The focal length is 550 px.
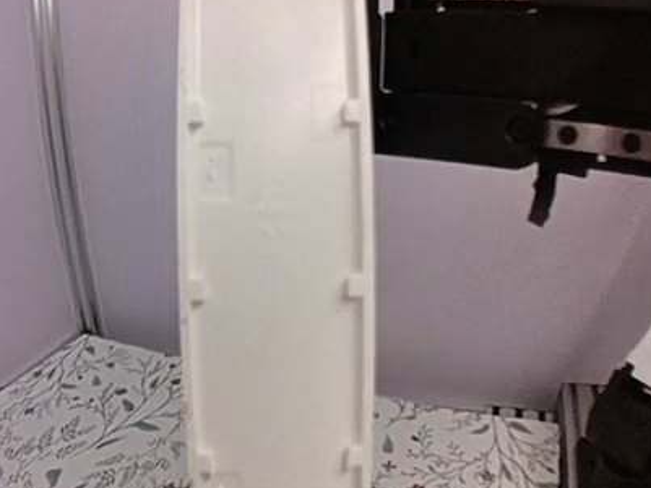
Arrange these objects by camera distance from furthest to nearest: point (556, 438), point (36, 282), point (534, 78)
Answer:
point (36, 282) > point (556, 438) > point (534, 78)

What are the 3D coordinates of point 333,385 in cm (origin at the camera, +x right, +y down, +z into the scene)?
(0.1, 2.1, 8.1)

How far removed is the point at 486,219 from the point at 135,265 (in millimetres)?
513

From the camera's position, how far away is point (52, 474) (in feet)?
1.694

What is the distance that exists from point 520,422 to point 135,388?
19.03 inches

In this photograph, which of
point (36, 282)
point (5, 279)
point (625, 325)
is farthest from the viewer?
point (36, 282)

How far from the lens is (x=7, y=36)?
0.651 m

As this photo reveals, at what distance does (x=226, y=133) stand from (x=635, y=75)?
12.2 centimetres

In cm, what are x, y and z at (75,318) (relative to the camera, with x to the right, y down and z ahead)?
(-41.1, 12.6, 84.6)

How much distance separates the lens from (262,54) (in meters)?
0.077

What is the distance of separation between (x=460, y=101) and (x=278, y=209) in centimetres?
9.8

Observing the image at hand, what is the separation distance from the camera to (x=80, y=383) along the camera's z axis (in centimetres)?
68.7

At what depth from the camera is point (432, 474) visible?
53.1cm

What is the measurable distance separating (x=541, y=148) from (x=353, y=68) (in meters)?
0.094

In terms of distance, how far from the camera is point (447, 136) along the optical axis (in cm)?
16.0

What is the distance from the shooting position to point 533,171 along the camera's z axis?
0.586 meters

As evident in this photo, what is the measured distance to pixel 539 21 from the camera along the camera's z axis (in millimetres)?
145

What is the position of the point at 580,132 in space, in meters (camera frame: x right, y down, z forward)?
(0.075, -0.032, 0.148)

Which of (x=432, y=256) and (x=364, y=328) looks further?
(x=432, y=256)

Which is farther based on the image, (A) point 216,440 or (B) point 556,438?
(B) point 556,438

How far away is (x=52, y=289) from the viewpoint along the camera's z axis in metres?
0.793

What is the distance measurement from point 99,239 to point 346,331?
0.818m

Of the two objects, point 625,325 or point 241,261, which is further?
point 625,325
